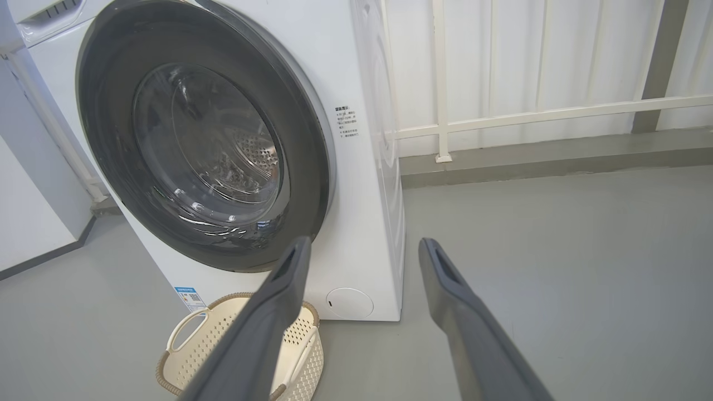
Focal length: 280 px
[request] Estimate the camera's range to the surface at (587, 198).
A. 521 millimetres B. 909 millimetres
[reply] B
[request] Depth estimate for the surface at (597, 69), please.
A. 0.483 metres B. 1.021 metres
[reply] B
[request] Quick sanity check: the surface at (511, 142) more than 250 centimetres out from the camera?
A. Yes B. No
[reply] B
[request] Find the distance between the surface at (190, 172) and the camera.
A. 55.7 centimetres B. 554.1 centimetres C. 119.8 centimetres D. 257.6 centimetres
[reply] A
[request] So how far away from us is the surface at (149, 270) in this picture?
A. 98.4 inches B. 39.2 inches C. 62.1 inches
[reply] B
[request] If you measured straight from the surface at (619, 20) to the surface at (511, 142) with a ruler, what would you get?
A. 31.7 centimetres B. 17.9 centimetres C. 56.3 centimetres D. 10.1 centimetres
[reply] C
